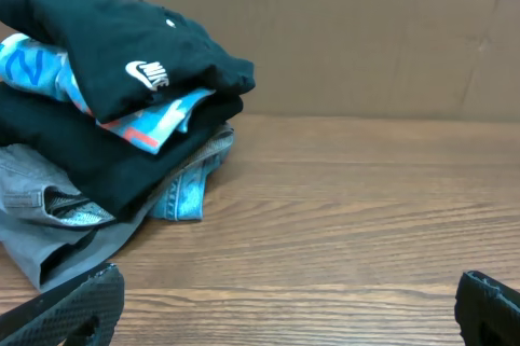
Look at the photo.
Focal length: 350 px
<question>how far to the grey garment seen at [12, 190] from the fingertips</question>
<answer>28.3 centimeters.</answer>
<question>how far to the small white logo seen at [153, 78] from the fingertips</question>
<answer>23.0 centimeters.</answer>
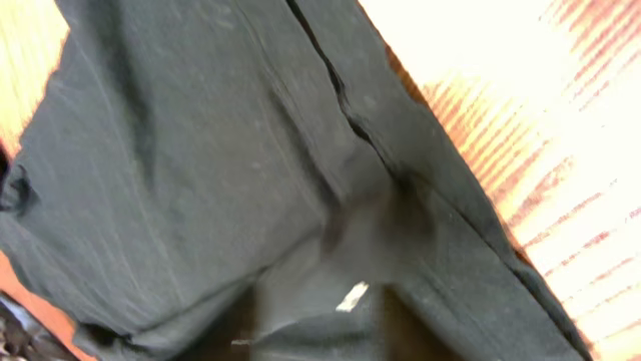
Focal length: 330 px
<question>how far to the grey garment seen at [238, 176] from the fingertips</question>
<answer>9.2 centimeters.</answer>
